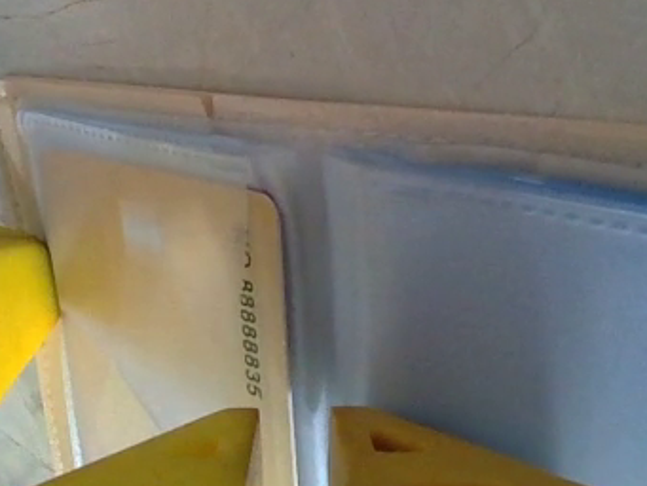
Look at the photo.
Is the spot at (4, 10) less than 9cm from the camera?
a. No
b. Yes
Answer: a. No
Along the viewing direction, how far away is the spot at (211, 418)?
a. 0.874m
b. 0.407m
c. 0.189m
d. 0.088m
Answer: d. 0.088m
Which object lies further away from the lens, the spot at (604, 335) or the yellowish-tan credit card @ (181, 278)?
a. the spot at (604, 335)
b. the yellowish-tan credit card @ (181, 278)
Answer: b. the yellowish-tan credit card @ (181, 278)
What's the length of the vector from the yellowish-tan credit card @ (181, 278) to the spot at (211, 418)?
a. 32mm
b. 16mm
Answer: a. 32mm
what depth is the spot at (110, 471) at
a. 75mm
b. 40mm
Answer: a. 75mm
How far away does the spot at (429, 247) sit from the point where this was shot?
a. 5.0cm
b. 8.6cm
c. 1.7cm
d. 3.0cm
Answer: b. 8.6cm
